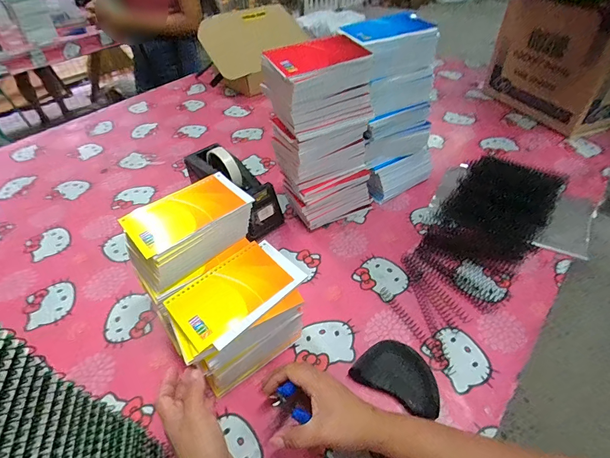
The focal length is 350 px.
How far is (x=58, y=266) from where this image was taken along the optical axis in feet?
1.969

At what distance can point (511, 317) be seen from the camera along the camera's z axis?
0.494 m

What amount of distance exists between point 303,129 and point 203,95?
737mm

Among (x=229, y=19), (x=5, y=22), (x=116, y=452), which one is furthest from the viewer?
(x=5, y=22)

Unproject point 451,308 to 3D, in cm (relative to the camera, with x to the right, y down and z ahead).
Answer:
(21.1, 11.4, 50.4)

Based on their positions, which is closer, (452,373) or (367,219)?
(452,373)

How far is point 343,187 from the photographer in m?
0.620

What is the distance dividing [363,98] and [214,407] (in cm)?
47.0

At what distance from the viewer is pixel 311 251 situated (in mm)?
601

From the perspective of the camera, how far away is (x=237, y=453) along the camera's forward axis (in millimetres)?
390

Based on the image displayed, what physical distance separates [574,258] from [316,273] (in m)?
0.410

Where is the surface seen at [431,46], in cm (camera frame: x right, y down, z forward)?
(19.6, -28.2, 54.3)

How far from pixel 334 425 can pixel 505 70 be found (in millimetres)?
946

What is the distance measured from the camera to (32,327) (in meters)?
0.517

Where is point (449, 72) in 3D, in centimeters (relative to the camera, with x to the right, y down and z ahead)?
(45.4, -49.3, 110.2)

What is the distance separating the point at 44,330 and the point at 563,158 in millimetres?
996

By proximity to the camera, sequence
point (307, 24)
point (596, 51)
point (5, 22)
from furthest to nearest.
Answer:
point (5, 22) → point (307, 24) → point (596, 51)

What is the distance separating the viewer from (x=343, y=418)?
0.350 m

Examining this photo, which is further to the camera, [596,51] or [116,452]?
[596,51]

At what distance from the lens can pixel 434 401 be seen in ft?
1.338

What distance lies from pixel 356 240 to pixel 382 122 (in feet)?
0.660

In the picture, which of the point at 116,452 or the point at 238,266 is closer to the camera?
the point at 116,452

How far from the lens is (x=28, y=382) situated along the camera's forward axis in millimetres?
207
